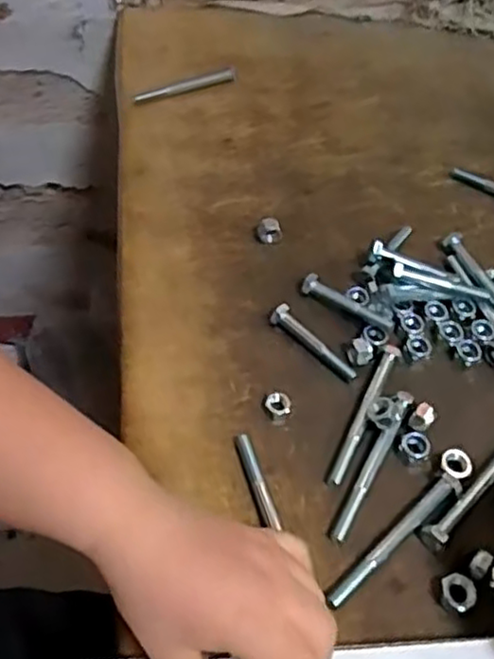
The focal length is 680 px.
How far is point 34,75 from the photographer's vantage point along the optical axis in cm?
77.8

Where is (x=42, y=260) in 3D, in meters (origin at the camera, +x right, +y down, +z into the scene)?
(-0.320, -0.107, 1.049)

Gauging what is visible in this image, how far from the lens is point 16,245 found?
1016 mm

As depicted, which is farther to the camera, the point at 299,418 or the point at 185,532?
the point at 299,418

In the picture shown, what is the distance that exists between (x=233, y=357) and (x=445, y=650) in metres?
0.21

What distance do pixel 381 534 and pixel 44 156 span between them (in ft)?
2.24

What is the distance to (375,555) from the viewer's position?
1.292 ft

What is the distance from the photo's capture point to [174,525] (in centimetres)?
32.2

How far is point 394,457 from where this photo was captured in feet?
1.43

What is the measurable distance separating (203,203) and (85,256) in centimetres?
54.8

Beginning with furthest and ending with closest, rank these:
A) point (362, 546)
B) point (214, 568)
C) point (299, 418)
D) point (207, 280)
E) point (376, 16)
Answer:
point (376, 16), point (207, 280), point (299, 418), point (362, 546), point (214, 568)

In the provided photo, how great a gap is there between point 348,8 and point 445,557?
603 mm

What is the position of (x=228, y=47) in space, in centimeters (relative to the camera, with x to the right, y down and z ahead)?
(-1.9, -28.8, 67.3)

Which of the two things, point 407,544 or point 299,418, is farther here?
point 299,418

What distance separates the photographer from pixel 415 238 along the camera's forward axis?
1.834 feet

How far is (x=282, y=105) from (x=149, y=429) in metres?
0.36

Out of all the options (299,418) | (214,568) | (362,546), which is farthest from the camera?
(299,418)

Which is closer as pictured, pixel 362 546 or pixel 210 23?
pixel 362 546

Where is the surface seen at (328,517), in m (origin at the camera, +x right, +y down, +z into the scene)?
(0.047, 0.108, 0.411)

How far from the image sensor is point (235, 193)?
567 millimetres

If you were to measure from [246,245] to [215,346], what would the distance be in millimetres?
100

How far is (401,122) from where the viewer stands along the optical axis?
63.4cm

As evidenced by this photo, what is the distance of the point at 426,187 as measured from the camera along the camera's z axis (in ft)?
1.94
